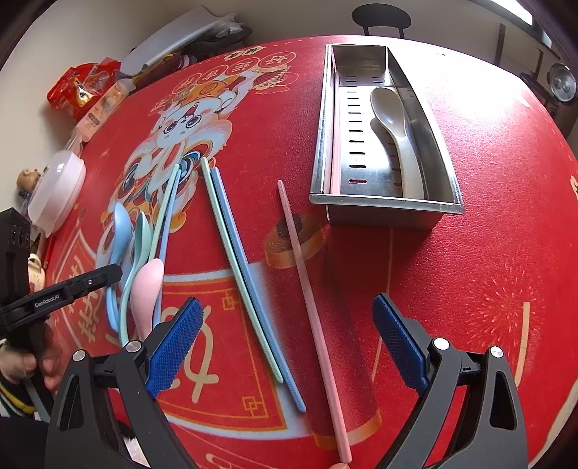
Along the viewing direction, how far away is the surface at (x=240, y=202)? Estimated at 193 mm.
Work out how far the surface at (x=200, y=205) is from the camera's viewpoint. 205 mm, roughly.
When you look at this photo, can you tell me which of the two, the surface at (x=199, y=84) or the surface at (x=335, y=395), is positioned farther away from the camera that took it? The surface at (x=199, y=84) is farther.
